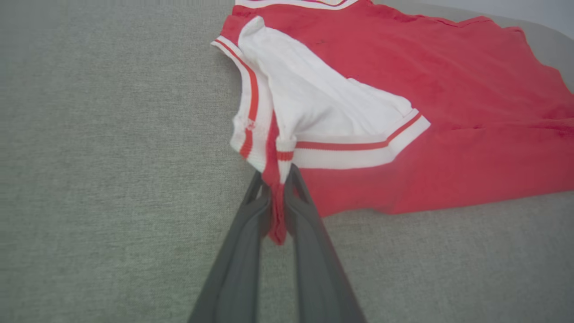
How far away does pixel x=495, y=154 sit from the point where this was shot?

Roughly 18.9 centimeters from the viewpoint.

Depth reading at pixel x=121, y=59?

It's about 19.2 centimeters away.

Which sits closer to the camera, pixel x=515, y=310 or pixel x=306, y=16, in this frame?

The nearer one is pixel x=515, y=310.

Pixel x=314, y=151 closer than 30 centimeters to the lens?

Yes

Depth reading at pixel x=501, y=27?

It's about 32.2 centimeters away.

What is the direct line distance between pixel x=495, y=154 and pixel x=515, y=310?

Approximately 12.4 centimeters.

